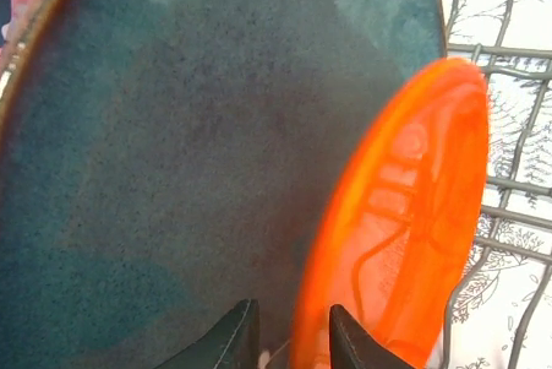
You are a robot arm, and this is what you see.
which way do i move the gripper sideways to line up with the orange plate at pixel <387, 260>?
a) right
b) left
-> a) right
Along the image's horizontal axis, which side of the jaws does the dark plate at pixel <180, 110> fall on?
a) right
b) left
-> b) left
Is the dark plate at pixel <180, 110> down or up from the orange plate at pixel <387, 260> as it appears in the image?
a) down
b) up
-> b) up
The orange plate at pixel <387, 260> is staying where it is; to get the dark plate at pixel <180, 110> there, must it go farther from the camera or closer to it?
a) closer
b) farther
-> b) farther
